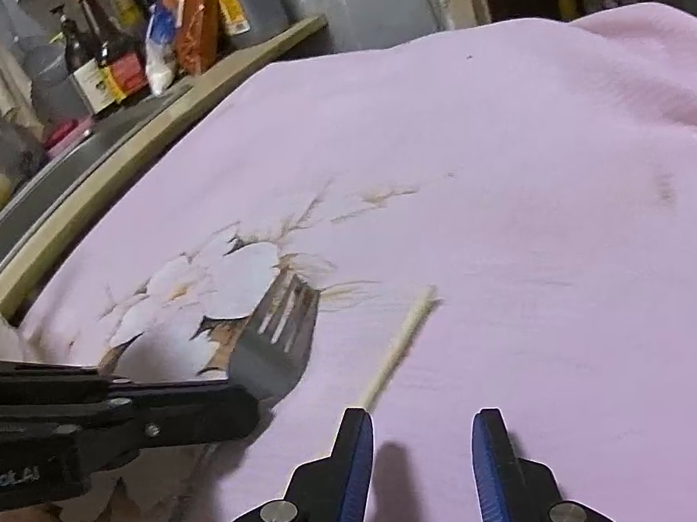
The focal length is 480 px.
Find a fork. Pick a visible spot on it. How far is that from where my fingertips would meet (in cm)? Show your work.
Where the fingertips would meet: at (419, 431), depth ≈ 12.9 cm
Fork: at (270, 356), depth ≈ 16.4 cm
Ahead = object depth − fingertip depth = 16.4 − 12.9 = 3.5 cm
Right of the fingertips ≈ -5.2 cm
Down from the fingertips ≈ -1.6 cm
Distance = √(ahead² + right² + down²) = √(3.5² + (-5.2)² + (-1.6)²) = 6.5 cm
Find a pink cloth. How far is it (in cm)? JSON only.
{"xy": [605, 191], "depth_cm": 18.5}
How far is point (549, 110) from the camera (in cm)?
23.9
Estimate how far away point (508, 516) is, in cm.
7.8
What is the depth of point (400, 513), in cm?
12.3
